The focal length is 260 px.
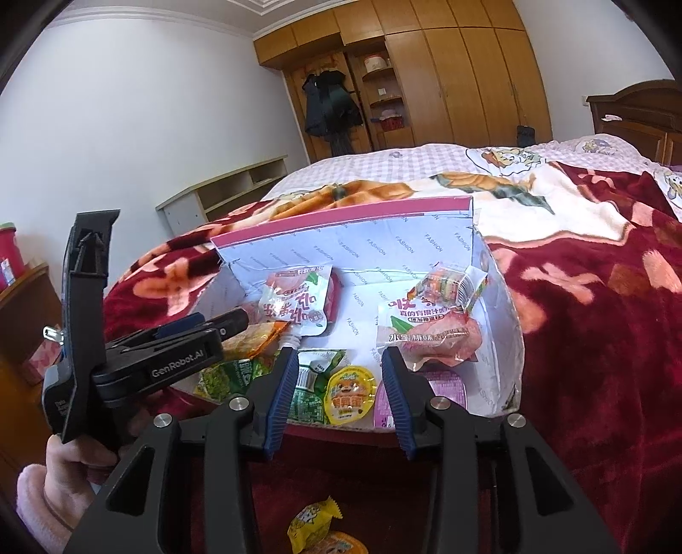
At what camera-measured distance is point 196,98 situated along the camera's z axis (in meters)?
1.488

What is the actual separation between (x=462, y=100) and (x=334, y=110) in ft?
4.774

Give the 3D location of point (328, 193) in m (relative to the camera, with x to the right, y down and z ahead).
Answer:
(-0.033, -0.239, 0.643)

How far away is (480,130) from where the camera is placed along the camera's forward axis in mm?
2046

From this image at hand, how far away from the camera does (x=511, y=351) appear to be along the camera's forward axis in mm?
131

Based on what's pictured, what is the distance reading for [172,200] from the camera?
1.248 m

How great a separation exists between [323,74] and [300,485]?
3532 millimetres

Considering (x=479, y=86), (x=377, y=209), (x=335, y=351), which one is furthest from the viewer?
(x=479, y=86)

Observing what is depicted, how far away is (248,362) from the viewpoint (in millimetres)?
191

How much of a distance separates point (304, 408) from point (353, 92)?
11.183 ft

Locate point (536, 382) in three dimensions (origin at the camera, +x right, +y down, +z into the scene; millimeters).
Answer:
(135, 66, 136)

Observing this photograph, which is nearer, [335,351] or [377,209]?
[335,351]

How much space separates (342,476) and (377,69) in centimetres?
325.8

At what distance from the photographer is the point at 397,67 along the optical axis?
1.917 m

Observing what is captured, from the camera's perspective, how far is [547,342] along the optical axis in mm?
147

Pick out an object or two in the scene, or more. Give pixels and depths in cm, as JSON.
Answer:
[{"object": "box", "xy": [503, 324], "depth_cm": 15.3}]

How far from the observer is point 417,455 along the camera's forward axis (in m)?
0.064

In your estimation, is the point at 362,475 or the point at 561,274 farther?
the point at 561,274
